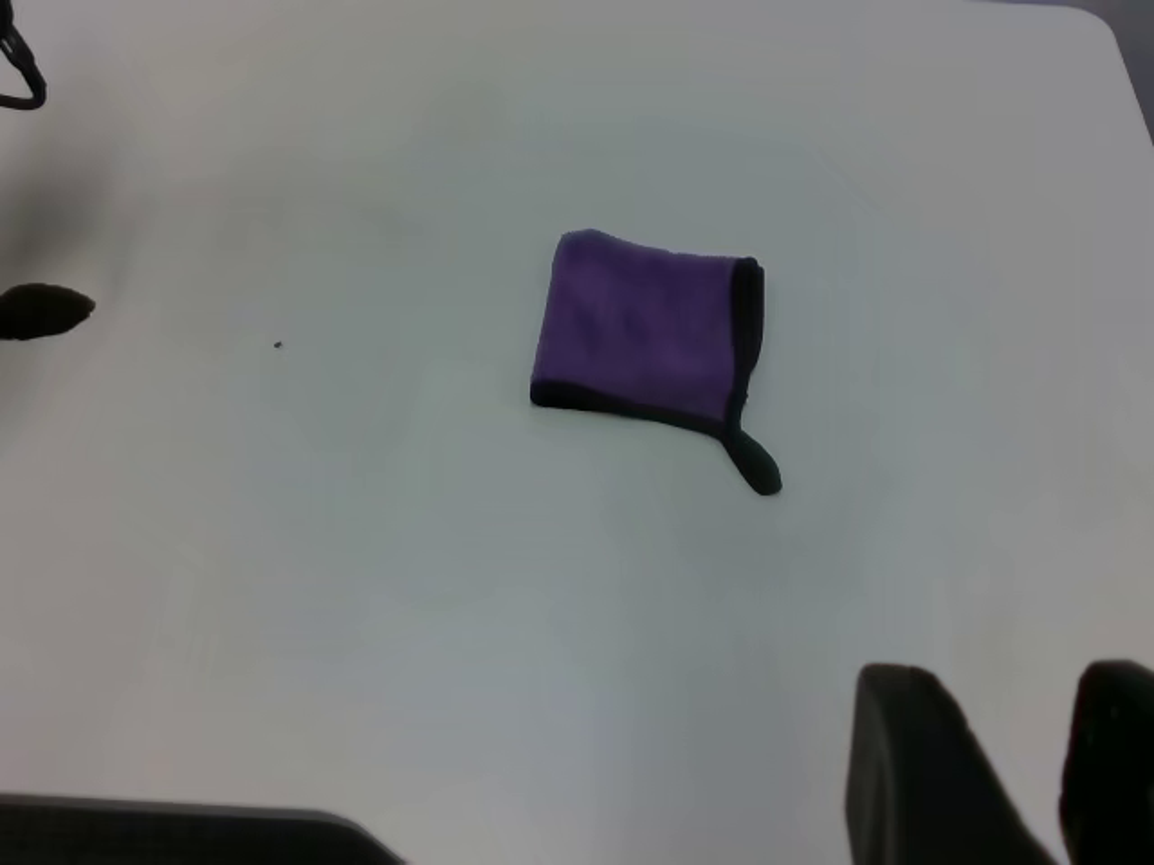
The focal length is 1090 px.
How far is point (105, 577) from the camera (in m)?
0.512
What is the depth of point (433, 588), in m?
0.511
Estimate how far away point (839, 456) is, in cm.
55.5
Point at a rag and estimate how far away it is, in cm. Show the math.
Location: (641, 330)
Endpoints: (540, 337), (751, 375)
Apparent span = √((751 - 540)² + (375 - 337)²) = 214 px
Real span ≈ 11.2 cm
Distance = focal length × real span / apparent span = 1090 × 11.2 / 214 = 57.0 cm
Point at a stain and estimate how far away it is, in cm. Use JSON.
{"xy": [278, 345], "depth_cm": 59.1}
